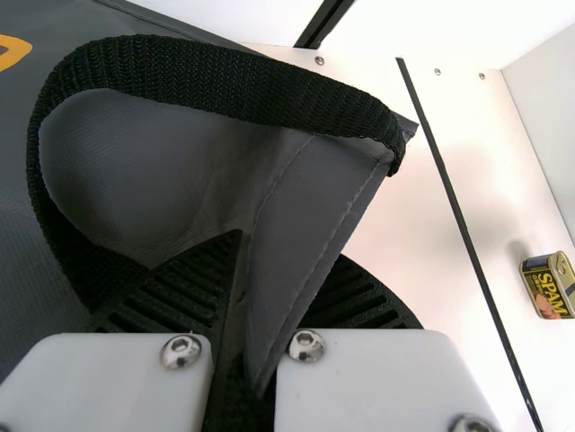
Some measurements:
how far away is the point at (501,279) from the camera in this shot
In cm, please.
Roughly 52.1 centimeters.
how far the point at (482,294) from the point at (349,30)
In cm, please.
It comes to 40.8 centimeters.
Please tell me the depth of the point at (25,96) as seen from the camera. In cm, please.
Around 23.8 centimeters.
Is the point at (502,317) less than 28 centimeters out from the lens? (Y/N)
N
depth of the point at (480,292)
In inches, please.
It's 19.3 inches away.
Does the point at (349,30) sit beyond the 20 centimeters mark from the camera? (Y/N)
Y
